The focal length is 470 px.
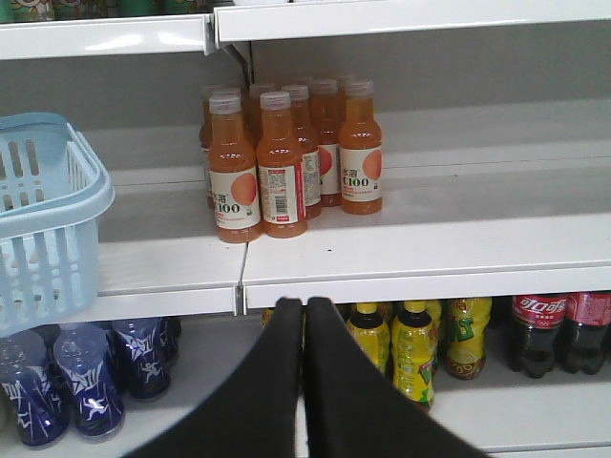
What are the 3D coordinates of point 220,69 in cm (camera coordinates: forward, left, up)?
(80.2, 14.0, 24.6)

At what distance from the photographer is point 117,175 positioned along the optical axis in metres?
0.860

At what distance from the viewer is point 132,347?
0.758 meters

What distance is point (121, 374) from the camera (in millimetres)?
774

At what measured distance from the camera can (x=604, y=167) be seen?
857 mm

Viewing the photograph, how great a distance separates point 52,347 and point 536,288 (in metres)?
0.674

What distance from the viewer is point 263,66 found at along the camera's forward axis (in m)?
0.804

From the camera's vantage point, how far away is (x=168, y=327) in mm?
848

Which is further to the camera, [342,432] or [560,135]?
[560,135]

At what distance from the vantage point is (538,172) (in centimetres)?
85.3

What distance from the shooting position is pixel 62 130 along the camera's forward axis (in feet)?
1.950

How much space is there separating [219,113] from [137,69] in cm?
28.0

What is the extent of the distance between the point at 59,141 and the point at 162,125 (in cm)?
24.8

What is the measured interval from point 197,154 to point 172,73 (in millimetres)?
142

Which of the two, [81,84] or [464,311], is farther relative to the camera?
[81,84]

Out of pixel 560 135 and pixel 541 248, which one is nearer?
pixel 541 248

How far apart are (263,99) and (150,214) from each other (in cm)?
30.0

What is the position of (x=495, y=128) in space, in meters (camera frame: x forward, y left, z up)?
(0.843, -0.343, 0.153)

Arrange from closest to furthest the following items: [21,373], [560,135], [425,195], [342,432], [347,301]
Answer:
[342,432] < [347,301] < [21,373] < [425,195] < [560,135]

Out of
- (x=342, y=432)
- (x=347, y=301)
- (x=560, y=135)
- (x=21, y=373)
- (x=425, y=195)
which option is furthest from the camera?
(x=560, y=135)

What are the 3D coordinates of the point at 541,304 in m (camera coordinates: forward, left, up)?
(0.740, -0.372, -0.141)

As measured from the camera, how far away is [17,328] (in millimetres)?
480

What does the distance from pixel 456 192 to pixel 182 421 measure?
77.7cm
